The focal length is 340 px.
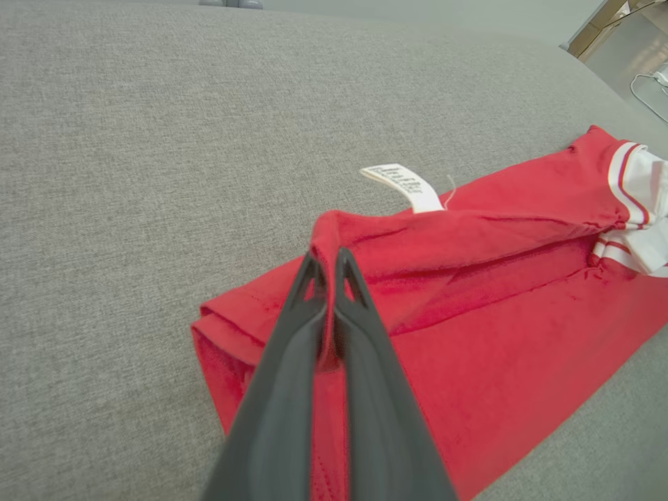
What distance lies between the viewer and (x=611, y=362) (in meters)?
0.232

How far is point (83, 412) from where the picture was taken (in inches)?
4.83

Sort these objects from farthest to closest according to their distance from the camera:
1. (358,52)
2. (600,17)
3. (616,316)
(600,17)
(358,52)
(616,316)

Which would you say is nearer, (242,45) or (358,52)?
(242,45)

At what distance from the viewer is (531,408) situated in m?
0.192

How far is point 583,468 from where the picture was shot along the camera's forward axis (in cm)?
19.8

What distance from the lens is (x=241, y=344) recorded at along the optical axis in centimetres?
14.1

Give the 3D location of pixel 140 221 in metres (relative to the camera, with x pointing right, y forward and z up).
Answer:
(-0.096, 0.161, 0.014)

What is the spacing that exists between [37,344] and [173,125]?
0.437 feet

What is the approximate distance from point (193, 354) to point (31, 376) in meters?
0.060

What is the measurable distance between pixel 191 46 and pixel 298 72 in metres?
0.082

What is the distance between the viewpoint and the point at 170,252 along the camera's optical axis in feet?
0.524

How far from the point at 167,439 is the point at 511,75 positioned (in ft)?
1.540

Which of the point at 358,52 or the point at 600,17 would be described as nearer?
the point at 358,52

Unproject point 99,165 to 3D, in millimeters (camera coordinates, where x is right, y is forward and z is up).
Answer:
(-123, 168, 45)

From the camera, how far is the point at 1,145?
0.156m

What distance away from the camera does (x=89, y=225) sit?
15.2 cm

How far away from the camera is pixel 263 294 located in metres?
0.155

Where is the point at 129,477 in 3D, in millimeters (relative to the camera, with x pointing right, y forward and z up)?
(-76, 120, -85)

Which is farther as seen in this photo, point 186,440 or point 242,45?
point 242,45

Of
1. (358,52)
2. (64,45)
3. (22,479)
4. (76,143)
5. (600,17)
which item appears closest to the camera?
(22,479)

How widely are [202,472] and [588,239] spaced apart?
295 millimetres

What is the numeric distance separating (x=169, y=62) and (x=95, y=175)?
0.108 metres
